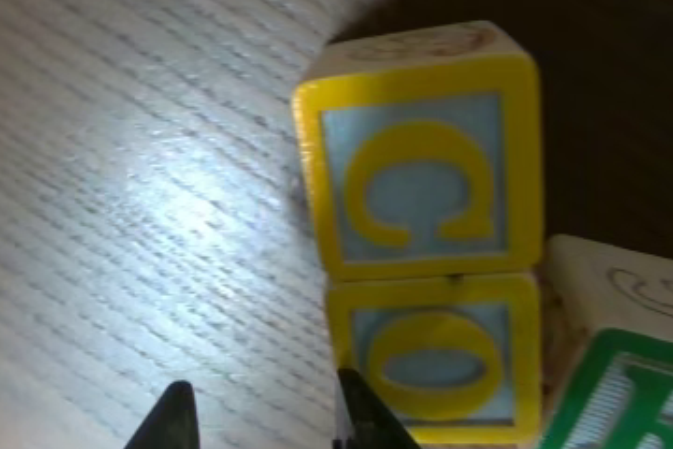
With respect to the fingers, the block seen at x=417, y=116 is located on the right.
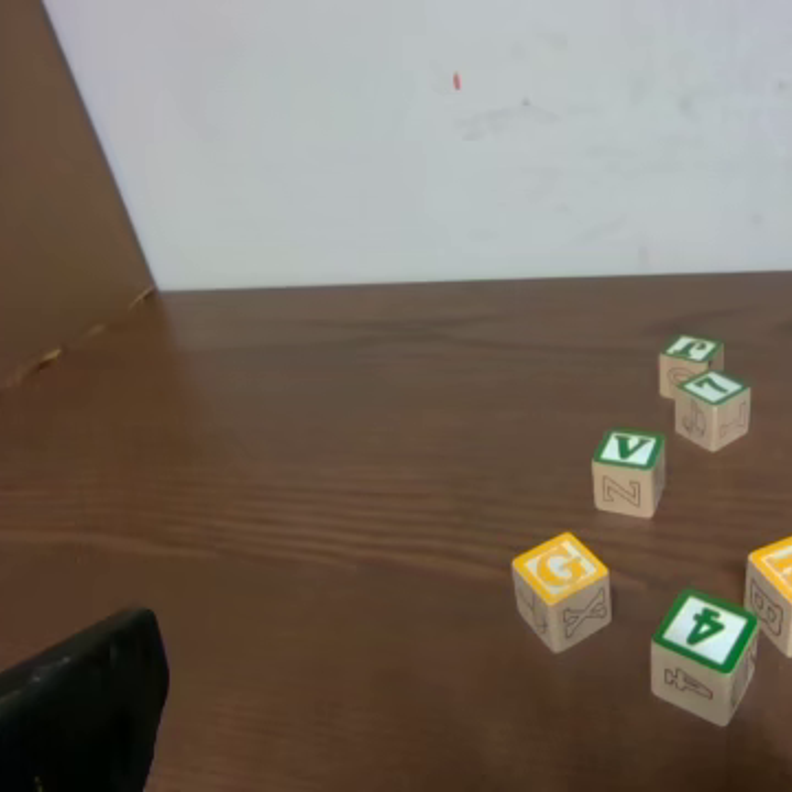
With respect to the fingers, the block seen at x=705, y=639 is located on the right.
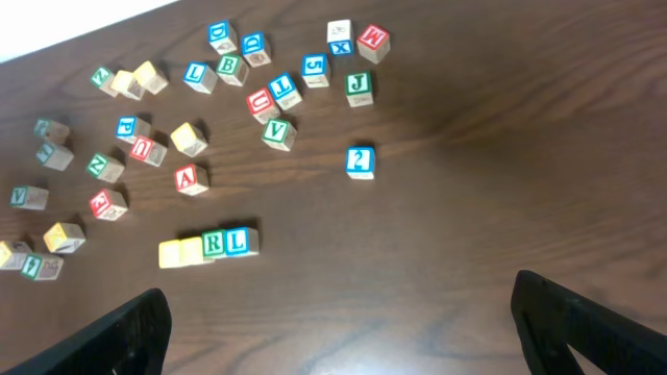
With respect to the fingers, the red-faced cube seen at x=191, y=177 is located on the left.
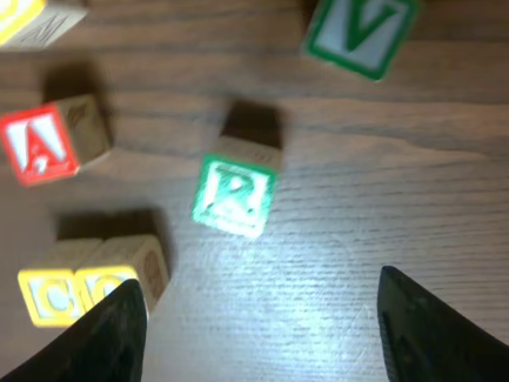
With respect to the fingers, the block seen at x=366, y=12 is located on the right.
